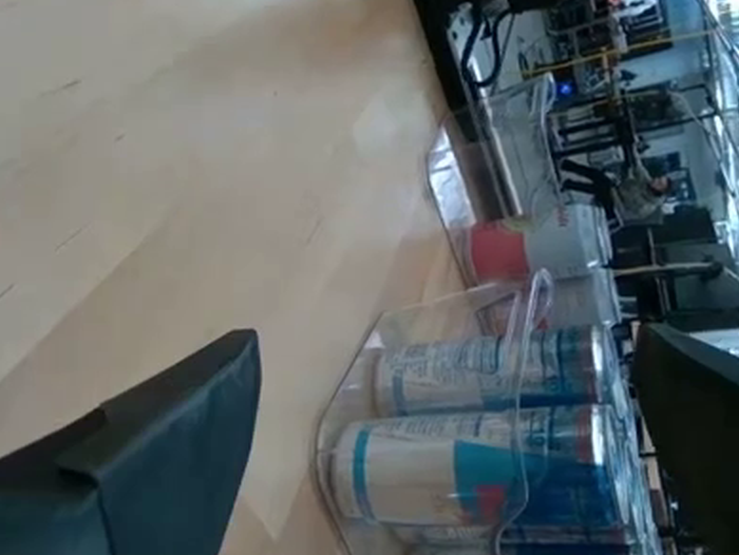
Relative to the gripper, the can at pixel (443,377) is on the right.
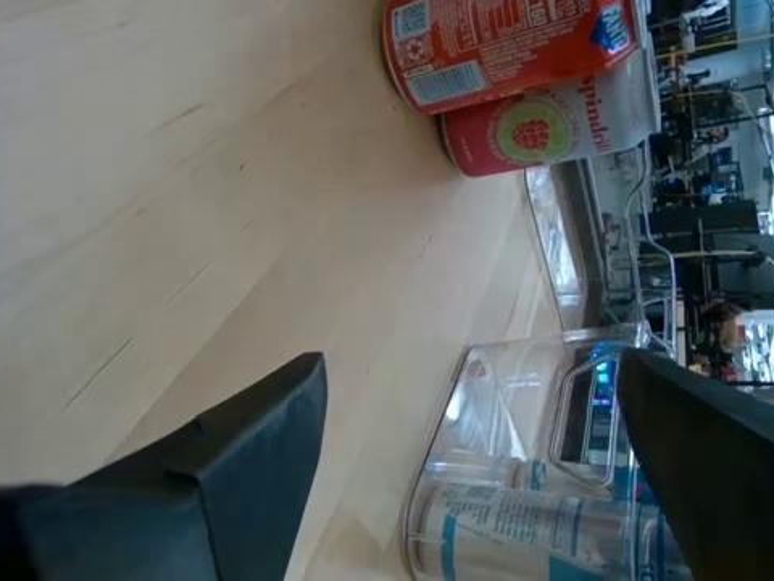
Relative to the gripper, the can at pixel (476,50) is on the right.
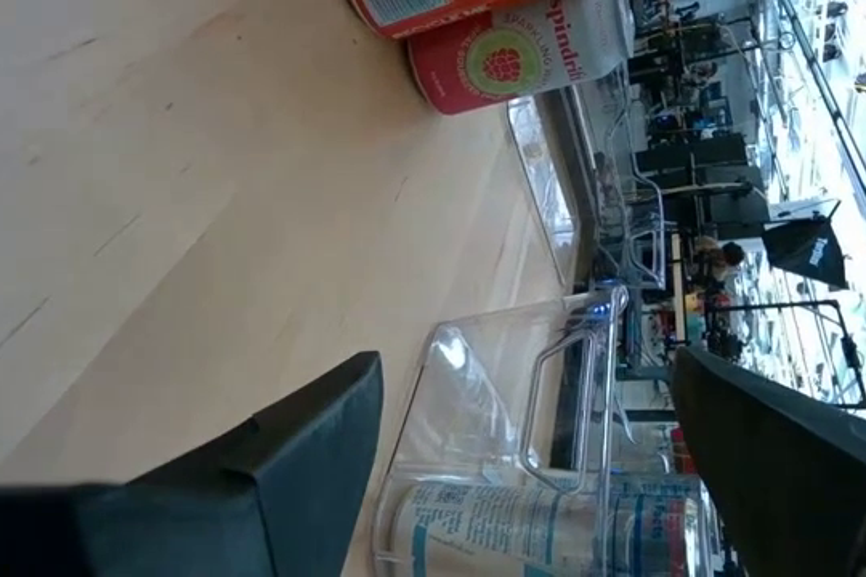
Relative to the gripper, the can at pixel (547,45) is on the right.
